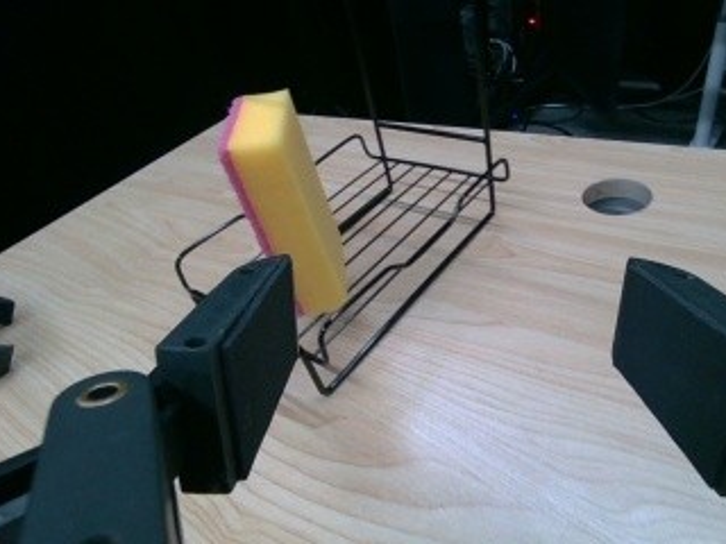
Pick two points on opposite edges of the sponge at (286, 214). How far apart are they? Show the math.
True size ≈ 12.3 cm
Opposite edges: (243, 95), (321, 311)
Apparent size = √((321 - 243)² + (311 - 95)²) = 230 px
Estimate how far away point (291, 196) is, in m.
0.233
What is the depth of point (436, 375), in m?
0.281
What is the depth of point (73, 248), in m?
0.491
